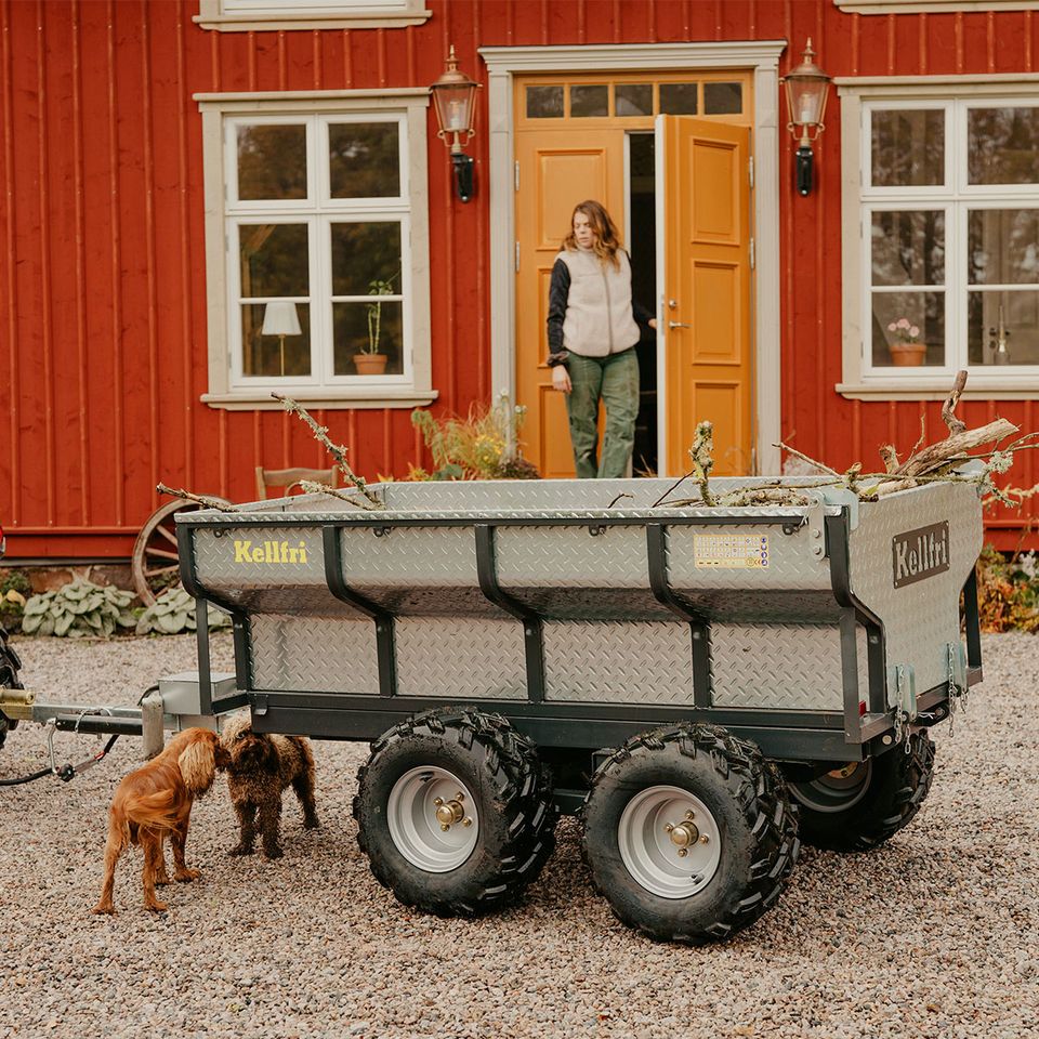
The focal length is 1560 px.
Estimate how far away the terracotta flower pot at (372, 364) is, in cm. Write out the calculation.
Edges: (353, 363), (387, 363)
True size ≈ 21.3 cm
Size in pixels = 387 - 353 = 34 px
Distance from the camera = focal length · true size / size in pixels = 1560 · 21.3 / 34 = 977.3 cm
